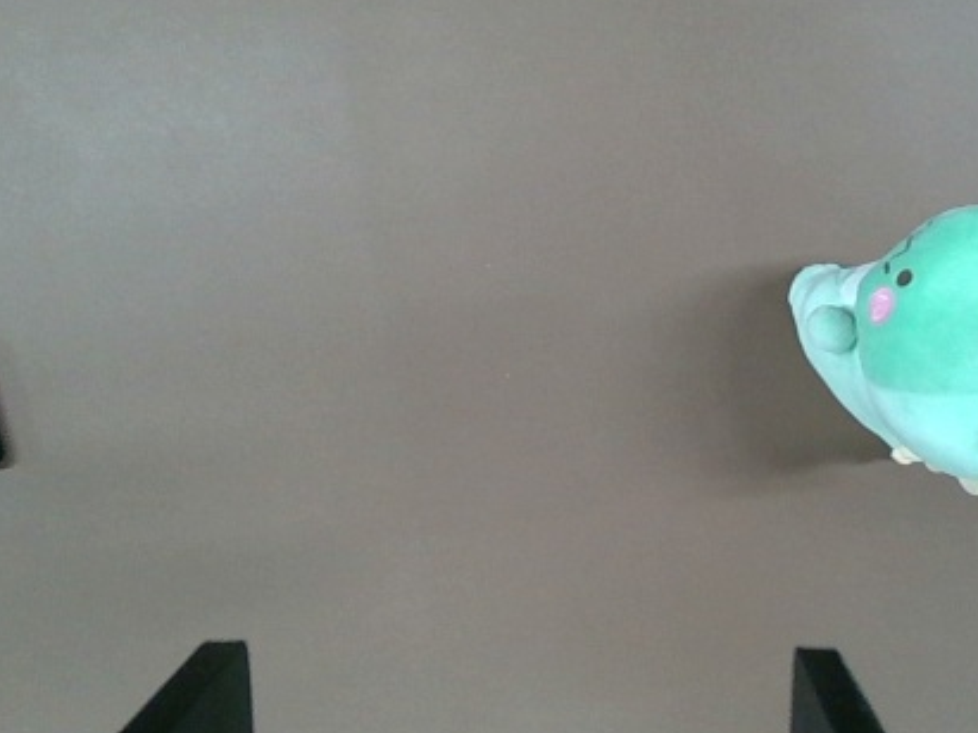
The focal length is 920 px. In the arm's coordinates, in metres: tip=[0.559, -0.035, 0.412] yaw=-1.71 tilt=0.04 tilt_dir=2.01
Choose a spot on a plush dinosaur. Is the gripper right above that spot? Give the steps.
Plush dinosaur: pixel (957, 343)
Going straight down, the gripper lands at: (592, 336)
Gap right in the image ≈ 0.160 m
Gap up in the image ≈ 0.021 m
Image right, in the arm's axes = (cos(yaw), sin(yaw)) = (cos(-1.71), sin(-1.71)) = (-0.139, -0.990)
Image up, in the arm's axes = (-sin(yaw), cos(yaw)) = (0.990, -0.139)
Move = gap right · image right + gap up · image up = 0.160 · (-0.139, -0.990) + 0.021 · (0.990, -0.139) = (-0.001, -0.161) m
Goal = tip + move = (0.559, -0.035) + (-0.001, -0.161) = (0.558, -0.196) m
Distance to move = √((-0.001)² + (-0.161)²) = 0.161 m
Lined up (within 0.02 m)? 0.161 ≥ 0.02, so no
